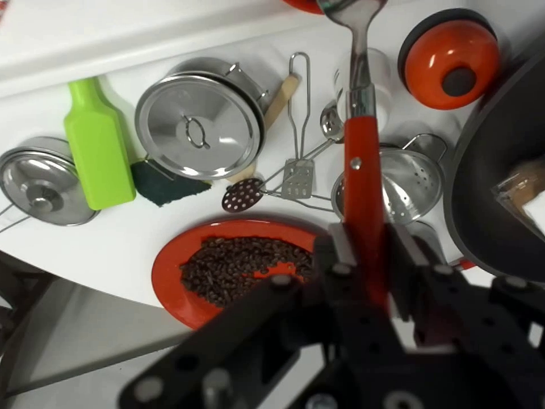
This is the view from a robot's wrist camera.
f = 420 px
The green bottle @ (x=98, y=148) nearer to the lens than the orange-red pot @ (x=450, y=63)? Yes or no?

No.

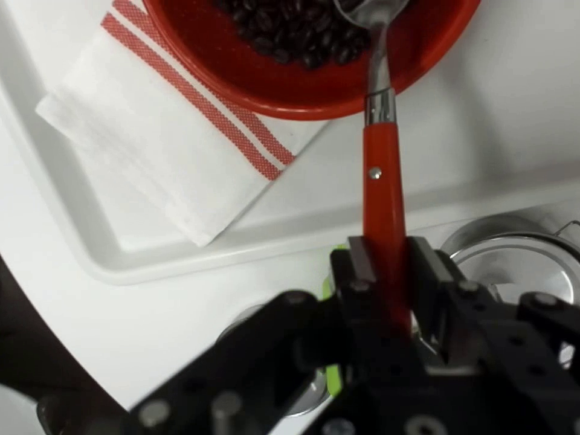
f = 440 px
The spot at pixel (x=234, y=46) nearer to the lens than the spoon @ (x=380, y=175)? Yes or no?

No.

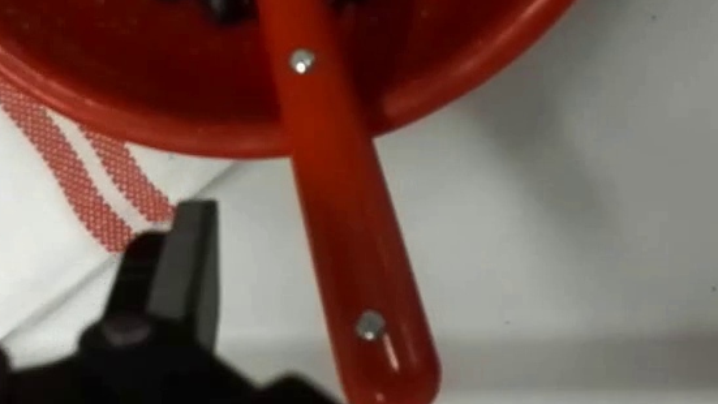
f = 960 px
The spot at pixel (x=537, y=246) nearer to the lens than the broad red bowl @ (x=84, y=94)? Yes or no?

No.

